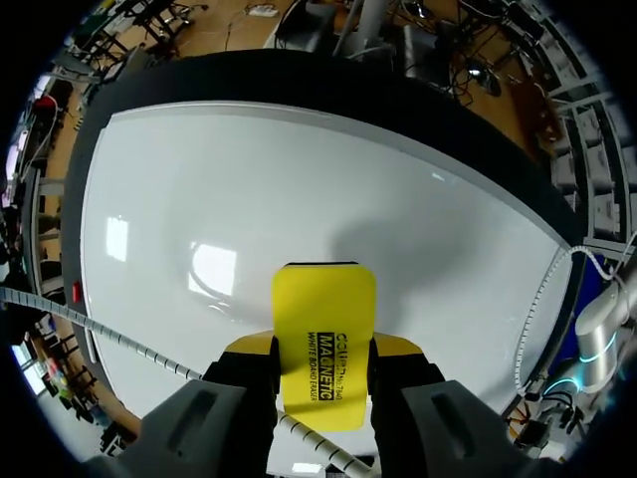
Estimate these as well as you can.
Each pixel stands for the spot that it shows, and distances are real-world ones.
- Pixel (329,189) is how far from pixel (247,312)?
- The distance is about 127 mm.
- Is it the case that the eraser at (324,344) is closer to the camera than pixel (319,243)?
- Yep.
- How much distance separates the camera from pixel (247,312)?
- It's roughly 172 mm from the lens.
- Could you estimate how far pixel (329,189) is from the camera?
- The camera is 163 mm from pixel (329,189).
